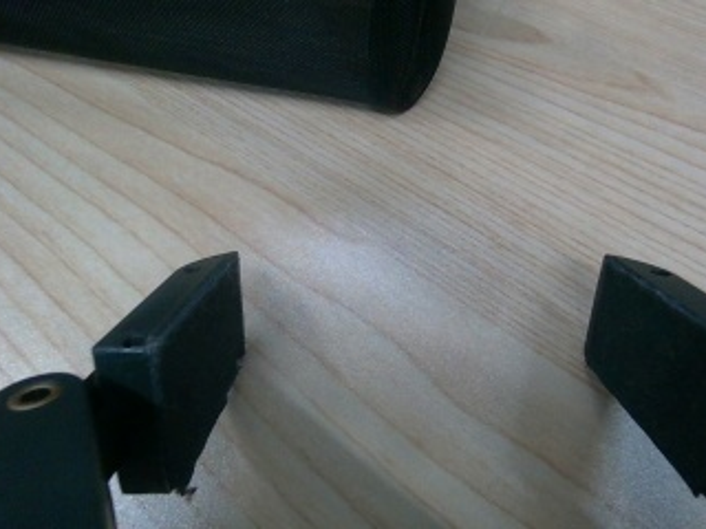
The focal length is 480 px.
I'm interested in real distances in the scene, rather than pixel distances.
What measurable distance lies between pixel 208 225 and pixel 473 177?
68 mm

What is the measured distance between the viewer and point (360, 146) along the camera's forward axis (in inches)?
5.12

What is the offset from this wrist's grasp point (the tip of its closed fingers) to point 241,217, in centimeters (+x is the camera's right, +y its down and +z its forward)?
(-4.0, -1.8, 0.8)

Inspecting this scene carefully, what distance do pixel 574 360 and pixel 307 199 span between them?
7.3 centimetres

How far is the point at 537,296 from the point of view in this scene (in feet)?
0.353

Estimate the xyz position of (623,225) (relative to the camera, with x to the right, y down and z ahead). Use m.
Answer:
(0.067, -0.010, 0.115)

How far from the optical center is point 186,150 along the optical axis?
0.131 metres

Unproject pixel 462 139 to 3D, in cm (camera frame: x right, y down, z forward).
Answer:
(3.0, -3.4, 13.0)

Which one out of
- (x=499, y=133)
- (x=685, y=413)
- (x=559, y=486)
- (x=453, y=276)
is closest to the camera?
(x=685, y=413)

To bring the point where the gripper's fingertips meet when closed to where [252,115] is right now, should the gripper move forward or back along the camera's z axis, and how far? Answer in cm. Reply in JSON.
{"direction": "forward", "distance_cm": 2.5}

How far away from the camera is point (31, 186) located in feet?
0.418

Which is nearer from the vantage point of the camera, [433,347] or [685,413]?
[685,413]

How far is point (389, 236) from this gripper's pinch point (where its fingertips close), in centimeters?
1.4

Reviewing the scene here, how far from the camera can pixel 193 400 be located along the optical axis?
0.069m

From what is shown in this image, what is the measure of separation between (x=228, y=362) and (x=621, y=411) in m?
0.078

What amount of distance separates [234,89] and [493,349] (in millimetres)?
103

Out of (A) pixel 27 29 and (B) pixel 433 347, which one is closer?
(B) pixel 433 347

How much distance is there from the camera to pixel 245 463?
0.093 meters

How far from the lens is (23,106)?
142 millimetres

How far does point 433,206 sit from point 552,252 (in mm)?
31

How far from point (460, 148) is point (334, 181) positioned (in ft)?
0.116

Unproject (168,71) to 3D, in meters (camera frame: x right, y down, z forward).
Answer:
(-0.056, -0.058, 0.146)

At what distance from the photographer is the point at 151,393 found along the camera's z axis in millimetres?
59

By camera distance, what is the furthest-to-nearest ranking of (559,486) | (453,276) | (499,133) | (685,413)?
1. (499,133)
2. (453,276)
3. (559,486)
4. (685,413)

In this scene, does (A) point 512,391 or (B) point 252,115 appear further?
(B) point 252,115

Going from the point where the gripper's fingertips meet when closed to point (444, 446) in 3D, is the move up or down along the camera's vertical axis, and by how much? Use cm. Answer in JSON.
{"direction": "down", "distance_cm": 2.9}

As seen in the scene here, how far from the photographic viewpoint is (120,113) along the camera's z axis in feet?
0.457
